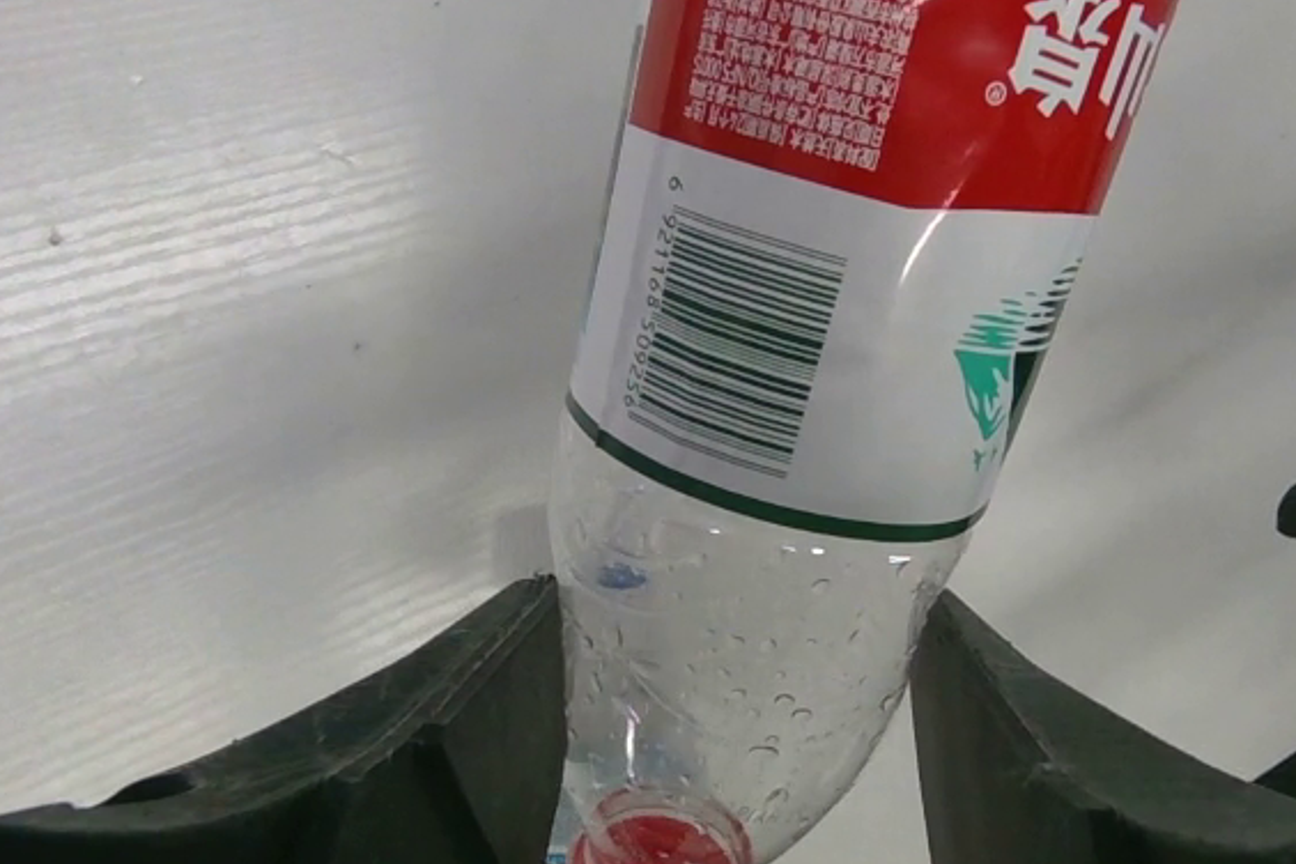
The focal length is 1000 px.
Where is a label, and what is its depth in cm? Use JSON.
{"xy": [897, 72], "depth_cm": 9.7}
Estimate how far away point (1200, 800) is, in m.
0.07
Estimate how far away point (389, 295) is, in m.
0.26
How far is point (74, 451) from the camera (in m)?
0.24
